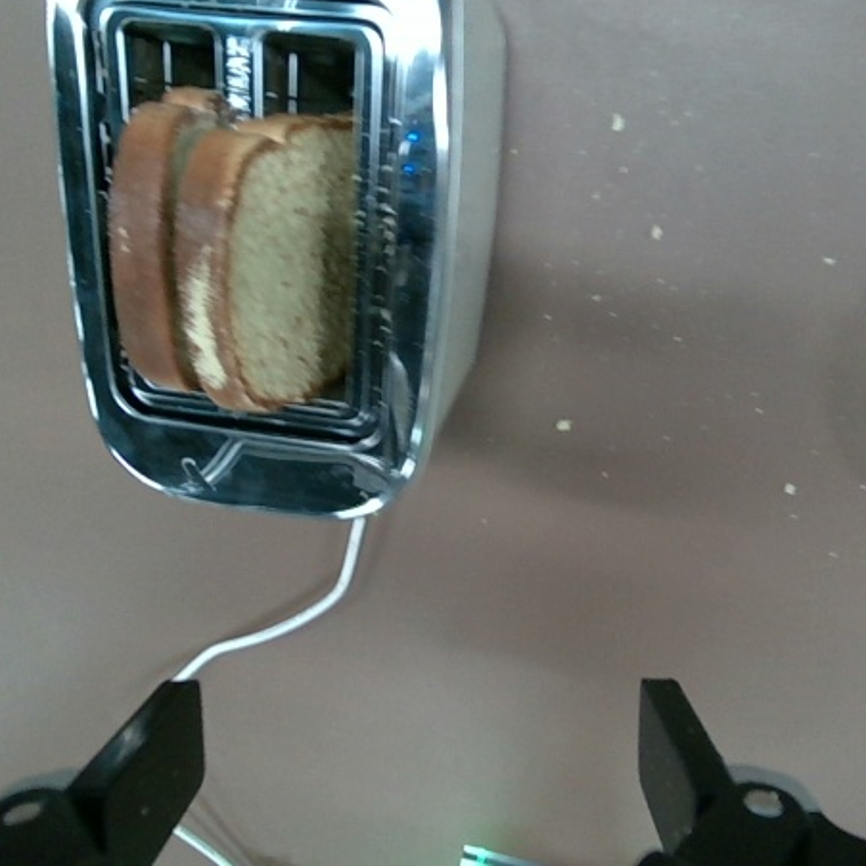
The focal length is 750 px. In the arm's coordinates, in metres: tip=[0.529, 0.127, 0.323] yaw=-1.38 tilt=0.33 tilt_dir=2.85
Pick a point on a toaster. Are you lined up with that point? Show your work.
Toaster: at (384, 33)
Spot straight below the gripper: (532, 321)
Offset right in the image: about -0.038 m
Offset up in the image: about 0.147 m
Image right, in the arm's axes = (cos(yaw), sin(yaw)) = (cos(-1.38), sin(-1.38)) = (0.190, -0.982)
Image up, in the arm's axes = (-sin(yaw), cos(yaw)) = (0.982, 0.190)
Move = offset right * image right + offset up * image up = -0.038 * (0.190, -0.982) + 0.147 * (0.982, 0.190) = (0.137, 0.065) m
Goal = tip + move = (0.529, 0.127) + (0.137, 0.065) = (0.666, 0.192) m
Distance to move = sqrt(0.137^2 + 0.065^2) = 0.152 m
Lined up (within 0.02 m)? 0.152 >= 0.02, so no
